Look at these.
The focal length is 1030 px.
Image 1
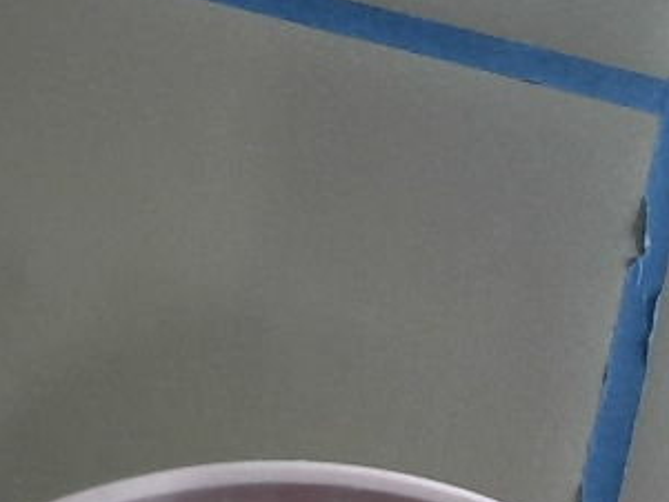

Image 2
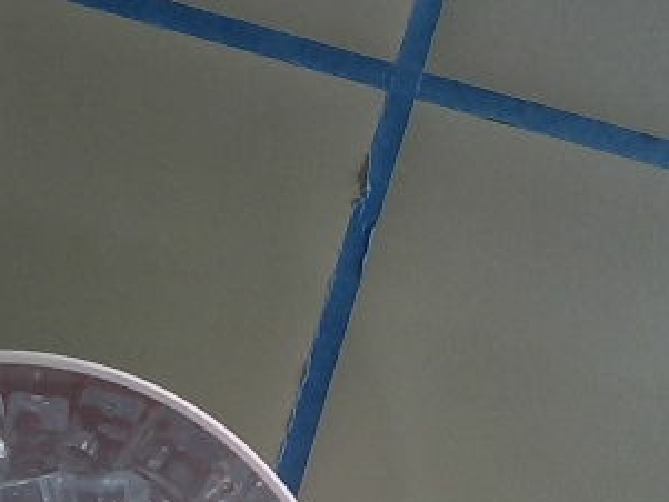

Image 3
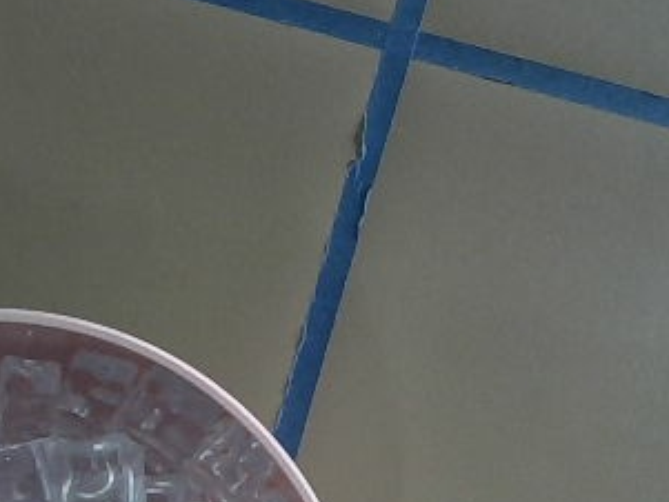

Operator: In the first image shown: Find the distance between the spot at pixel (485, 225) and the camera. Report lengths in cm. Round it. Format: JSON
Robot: {"value_cm": 27}
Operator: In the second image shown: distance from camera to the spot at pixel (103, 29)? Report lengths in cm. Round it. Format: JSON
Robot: {"value_cm": 38}
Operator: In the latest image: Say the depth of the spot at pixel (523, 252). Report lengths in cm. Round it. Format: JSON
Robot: {"value_cm": 37}
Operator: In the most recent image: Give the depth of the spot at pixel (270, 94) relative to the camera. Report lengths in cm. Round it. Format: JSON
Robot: {"value_cm": 37}
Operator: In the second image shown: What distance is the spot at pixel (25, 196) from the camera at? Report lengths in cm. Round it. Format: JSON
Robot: {"value_cm": 38}
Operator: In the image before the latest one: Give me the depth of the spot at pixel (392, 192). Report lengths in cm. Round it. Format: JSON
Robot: {"value_cm": 37}
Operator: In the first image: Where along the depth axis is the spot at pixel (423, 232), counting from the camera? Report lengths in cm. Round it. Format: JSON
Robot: {"value_cm": 27}
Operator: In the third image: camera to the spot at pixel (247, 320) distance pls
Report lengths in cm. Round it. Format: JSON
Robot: {"value_cm": 37}
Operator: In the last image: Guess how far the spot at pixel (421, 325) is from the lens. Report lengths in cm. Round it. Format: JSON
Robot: {"value_cm": 37}
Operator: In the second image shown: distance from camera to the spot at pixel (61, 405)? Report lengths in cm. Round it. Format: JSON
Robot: {"value_cm": 33}
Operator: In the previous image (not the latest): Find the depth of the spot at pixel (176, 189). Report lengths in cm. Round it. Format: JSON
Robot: {"value_cm": 37}
